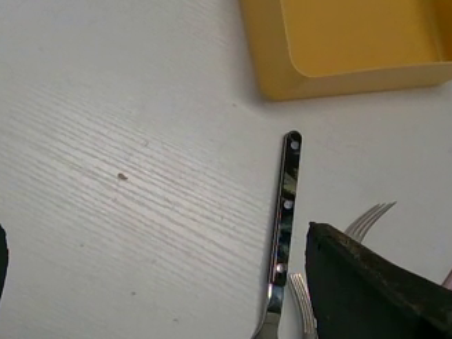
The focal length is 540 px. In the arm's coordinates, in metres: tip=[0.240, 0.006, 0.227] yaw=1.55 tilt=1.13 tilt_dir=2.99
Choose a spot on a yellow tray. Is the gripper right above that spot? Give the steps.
Yellow tray: pixel (370, 76)
Spot straight below the gripper: (74, 268)
Offset right in the image ≈ 0.200 m
Offset up in the image ≈ 0.138 m
Image right, in the arm's axes = (cos(yaw), sin(yaw)) = (cos(1.55), sin(1.55)) = (0.021, 1.000)
Image up, in the arm's axes = (-sin(yaw), cos(yaw)) = (-1.000, 0.021)
Move = offset right × image right + offset up × image up = 0.200 × (0.021, 1.000) + 0.138 × (-1.000, 0.021) = (-0.134, 0.203) m
New position = tip + move = (0.240, 0.006) + (-0.134, 0.203) = (0.106, 0.209) m
Distance to move = √((-0.134)² + 0.203²) = 0.243 m
Lined up (within 0.02 m)? 0.243 ≥ 0.02, so no
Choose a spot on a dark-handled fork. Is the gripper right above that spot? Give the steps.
Dark-handled fork: pixel (280, 252)
Spot straight below the gripper: (74, 268)
Offset right in the image ≈ 0.143 m
Offset up in the image ≈ 0.013 m
Image right, in the arm's axes = (cos(yaw), sin(yaw)) = (cos(1.55), sin(1.55)) = (0.021, 1.000)
Image up, in the arm's axes = (-sin(yaw), cos(yaw)) = (-1.000, 0.021)
Move = offset right × image right + offset up × image up = 0.143 × (0.021, 1.000) + 0.013 × (-1.000, 0.021) = (-0.010, 0.143) m
New position = tip + move = (0.240, 0.006) + (-0.010, 0.143) = (0.230, 0.149) m
Distance to move = √((-0.010)² + 0.143²) = 0.143 m
Lined up (within 0.02 m)? 0.143 ≥ 0.02, so no
